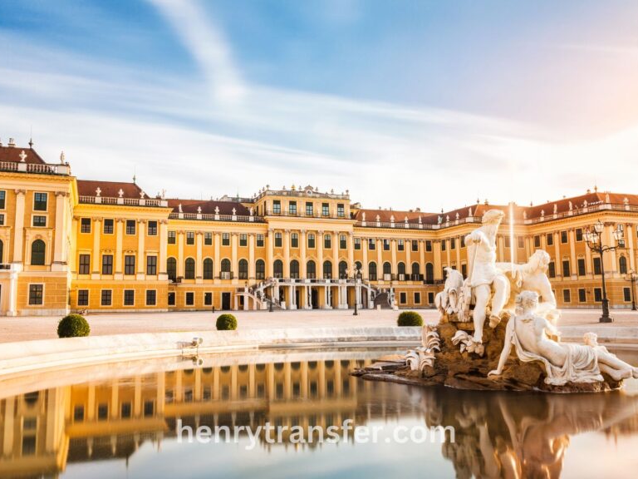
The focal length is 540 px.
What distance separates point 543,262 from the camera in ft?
34.9

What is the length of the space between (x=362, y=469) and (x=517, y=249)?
68.0 metres

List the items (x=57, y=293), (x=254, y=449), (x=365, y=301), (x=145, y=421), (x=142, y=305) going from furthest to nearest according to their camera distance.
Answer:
(x=365, y=301) > (x=142, y=305) > (x=57, y=293) > (x=145, y=421) > (x=254, y=449)

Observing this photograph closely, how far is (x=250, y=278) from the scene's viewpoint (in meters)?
59.3

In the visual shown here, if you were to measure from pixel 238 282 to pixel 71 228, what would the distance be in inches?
718

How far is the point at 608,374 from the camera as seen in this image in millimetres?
9466

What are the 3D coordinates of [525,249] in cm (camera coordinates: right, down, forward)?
(2537, 129, 6814)

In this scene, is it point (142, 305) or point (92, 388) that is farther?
point (142, 305)

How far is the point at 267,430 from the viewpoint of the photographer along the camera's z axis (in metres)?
6.82

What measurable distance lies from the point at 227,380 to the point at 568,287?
187ft

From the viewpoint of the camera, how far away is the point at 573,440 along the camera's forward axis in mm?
6258

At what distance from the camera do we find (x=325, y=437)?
6494 millimetres

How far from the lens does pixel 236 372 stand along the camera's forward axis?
11.8 meters

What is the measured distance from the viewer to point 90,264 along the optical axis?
49.3 meters

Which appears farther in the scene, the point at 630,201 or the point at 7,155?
the point at 630,201

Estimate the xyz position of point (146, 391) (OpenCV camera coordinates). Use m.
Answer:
(-3.05, 2.68, 9.33)

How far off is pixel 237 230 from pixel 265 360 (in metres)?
46.2

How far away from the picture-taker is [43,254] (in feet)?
126

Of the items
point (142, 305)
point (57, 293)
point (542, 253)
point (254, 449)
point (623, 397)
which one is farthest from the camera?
point (142, 305)

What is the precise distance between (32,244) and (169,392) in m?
34.2

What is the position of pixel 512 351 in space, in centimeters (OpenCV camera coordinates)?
(342, 199, 980)

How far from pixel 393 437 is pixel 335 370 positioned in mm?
5732

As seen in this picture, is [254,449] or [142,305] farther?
[142,305]
